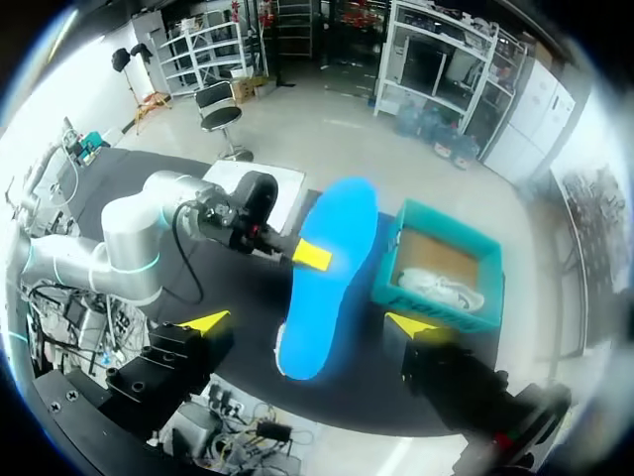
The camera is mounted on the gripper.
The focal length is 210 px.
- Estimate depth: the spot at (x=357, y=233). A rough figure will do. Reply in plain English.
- It's about 240mm away.
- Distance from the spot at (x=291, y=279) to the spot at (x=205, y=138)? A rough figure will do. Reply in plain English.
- My estimate is 2504mm.
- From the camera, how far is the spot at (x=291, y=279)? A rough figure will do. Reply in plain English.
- 625mm from the camera.
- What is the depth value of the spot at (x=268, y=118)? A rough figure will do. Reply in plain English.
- 2373mm or so.
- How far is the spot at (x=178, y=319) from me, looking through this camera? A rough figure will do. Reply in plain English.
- Maybe 549mm.
